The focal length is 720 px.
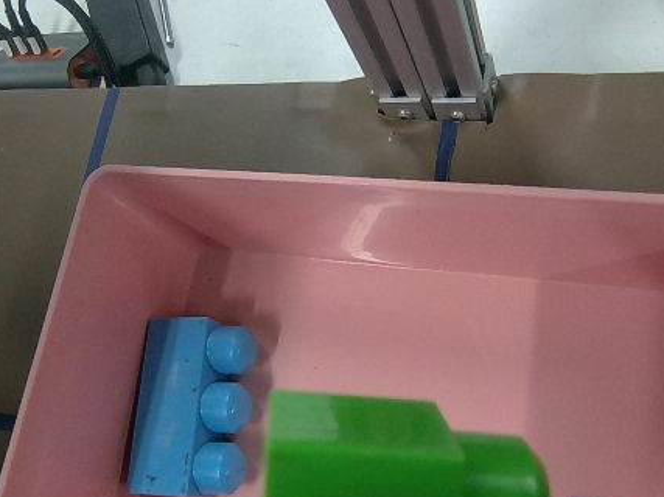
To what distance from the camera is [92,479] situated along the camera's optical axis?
378 millimetres

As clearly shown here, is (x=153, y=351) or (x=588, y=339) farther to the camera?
(x=153, y=351)

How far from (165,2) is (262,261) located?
313 mm

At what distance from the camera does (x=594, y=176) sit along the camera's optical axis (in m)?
0.39

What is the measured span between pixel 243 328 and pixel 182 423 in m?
0.06

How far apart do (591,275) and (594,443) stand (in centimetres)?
8.2

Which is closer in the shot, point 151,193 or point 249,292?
point 151,193

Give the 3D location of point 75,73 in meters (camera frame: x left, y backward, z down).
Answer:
(0.211, -0.602, -0.143)

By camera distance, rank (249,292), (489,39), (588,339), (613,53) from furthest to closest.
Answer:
1. (489,39)
2. (613,53)
3. (249,292)
4. (588,339)

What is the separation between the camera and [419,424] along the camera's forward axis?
15.6cm

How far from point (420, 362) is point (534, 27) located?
270 mm

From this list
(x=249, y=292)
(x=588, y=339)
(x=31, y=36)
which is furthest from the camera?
(x=31, y=36)

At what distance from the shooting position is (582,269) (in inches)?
13.85

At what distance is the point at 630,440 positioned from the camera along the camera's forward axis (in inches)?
13.38

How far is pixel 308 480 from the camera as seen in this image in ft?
0.45

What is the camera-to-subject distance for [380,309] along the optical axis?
1.315ft

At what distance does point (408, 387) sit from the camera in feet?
1.26

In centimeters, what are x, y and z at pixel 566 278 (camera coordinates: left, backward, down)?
(-12.0, -36.8, 1.6)

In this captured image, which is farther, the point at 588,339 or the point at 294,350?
the point at 294,350

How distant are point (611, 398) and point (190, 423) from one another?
21.5 centimetres

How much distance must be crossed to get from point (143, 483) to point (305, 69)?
0.33 meters

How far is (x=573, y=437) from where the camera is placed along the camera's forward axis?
349mm

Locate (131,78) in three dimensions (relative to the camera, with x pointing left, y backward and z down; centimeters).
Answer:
(16.0, -58.5, -13.6)
